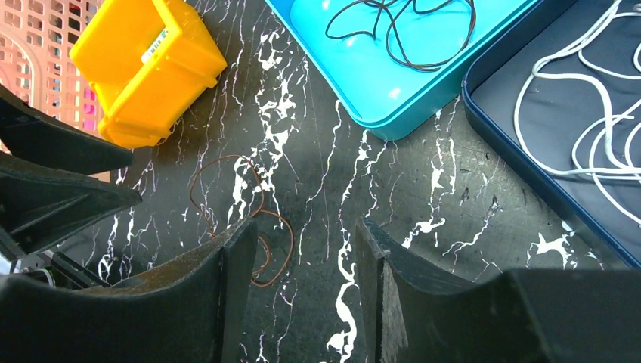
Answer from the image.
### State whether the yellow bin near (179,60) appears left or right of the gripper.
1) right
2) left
2

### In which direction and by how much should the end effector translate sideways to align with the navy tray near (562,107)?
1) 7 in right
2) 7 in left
1

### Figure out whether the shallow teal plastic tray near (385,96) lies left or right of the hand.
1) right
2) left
1

